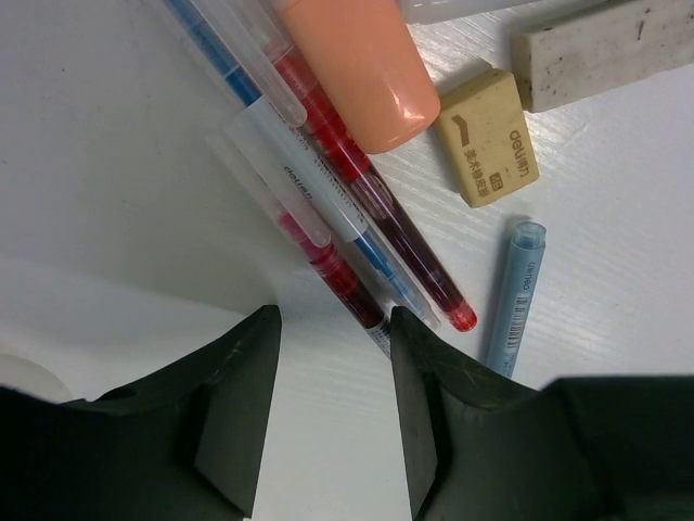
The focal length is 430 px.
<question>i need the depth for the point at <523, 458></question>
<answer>about 1.7 inches</answer>
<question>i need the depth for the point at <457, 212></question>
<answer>about 5.4 inches</answer>
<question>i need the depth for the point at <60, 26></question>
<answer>about 3.8 inches</answer>
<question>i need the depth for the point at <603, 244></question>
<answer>about 6.0 inches</answer>
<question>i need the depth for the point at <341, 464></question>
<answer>about 7.9 inches</answer>
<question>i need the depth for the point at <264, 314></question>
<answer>about 5.2 inches</answer>
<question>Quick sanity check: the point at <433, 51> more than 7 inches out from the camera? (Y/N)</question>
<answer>N</answer>
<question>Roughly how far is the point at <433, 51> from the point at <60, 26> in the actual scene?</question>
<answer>about 3.5 inches</answer>
